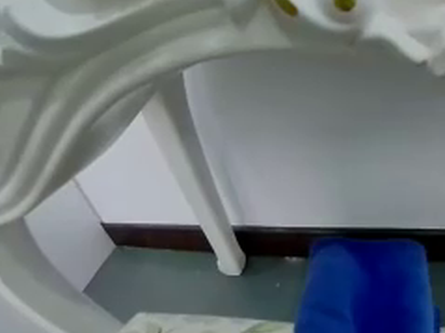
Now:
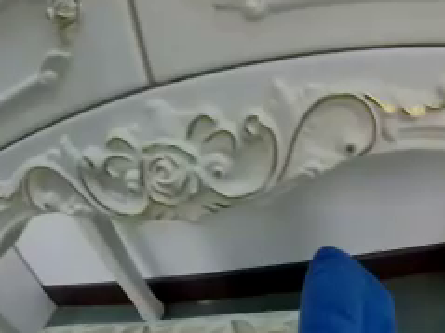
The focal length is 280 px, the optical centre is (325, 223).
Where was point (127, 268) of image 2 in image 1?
[215, 210]
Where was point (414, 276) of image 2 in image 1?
out of view
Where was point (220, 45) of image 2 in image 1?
out of view
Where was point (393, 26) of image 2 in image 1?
out of view
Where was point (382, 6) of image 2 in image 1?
out of view
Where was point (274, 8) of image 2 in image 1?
out of view
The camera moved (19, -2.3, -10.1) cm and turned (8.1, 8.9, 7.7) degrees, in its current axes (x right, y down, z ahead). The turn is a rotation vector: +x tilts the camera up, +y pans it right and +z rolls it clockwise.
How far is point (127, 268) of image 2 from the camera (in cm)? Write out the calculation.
Same point in image 1: (215, 210)
Lens distortion: too large to triangulate
Depth by eye ≈ 62.5 cm
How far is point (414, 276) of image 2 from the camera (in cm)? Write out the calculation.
Same point in image 1: out of view, so can't triangulate
Depth by eye ≈ 79.3 cm
